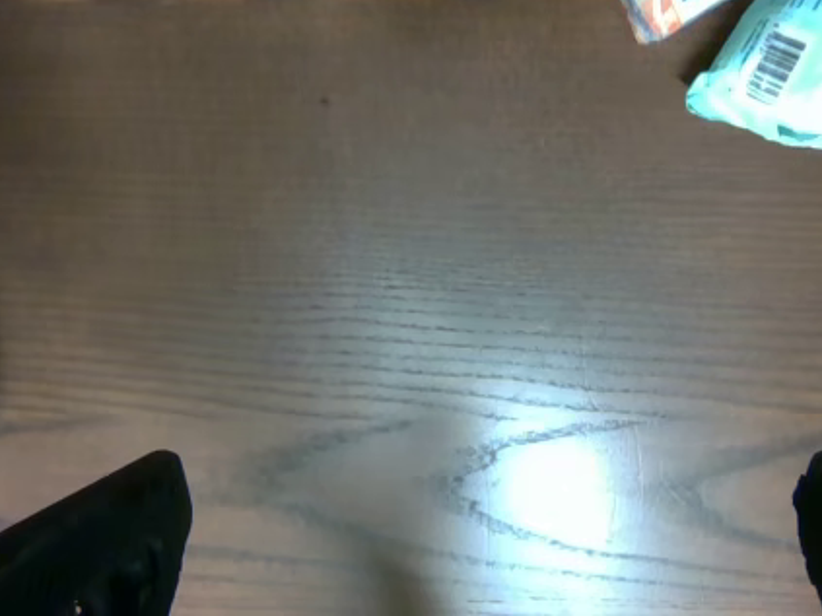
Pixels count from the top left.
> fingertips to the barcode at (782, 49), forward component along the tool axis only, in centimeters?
15.7 cm
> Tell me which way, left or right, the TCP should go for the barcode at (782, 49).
Right
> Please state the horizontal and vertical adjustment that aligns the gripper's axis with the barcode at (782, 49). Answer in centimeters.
10.2 cm to the right and 4.5 cm up
